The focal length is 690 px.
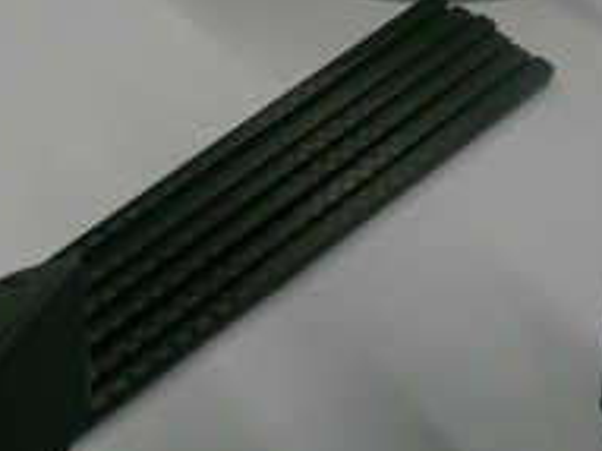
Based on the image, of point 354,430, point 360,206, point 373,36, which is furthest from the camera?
point 373,36

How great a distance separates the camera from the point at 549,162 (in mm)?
161

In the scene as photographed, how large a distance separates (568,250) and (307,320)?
59mm

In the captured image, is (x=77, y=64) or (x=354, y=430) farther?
(x=77, y=64)

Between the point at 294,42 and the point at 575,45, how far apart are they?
7.3 centimetres

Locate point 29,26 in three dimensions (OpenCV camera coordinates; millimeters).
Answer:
(-74, -54, 185)

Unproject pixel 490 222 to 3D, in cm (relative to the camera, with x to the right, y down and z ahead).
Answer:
(4.2, -0.1, 15.2)

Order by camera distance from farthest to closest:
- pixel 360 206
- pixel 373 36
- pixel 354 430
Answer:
1. pixel 373 36
2. pixel 360 206
3. pixel 354 430

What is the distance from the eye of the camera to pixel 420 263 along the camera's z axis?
147mm

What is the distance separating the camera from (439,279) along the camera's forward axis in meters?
0.14

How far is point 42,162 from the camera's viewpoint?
0.16 m

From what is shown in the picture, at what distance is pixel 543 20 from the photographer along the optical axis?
18.7 centimetres

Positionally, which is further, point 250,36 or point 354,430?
point 250,36

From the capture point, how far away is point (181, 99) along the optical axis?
0.561 ft

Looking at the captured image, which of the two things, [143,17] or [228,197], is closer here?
[228,197]

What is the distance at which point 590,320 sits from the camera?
140 millimetres

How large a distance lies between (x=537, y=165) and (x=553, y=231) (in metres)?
0.02

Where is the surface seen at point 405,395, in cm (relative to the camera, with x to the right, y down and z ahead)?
(2.0, 3.3, 13.1)

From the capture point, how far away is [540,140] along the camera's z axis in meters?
0.17

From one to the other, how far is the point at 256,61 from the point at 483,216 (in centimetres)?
7.0

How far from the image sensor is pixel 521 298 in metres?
0.14
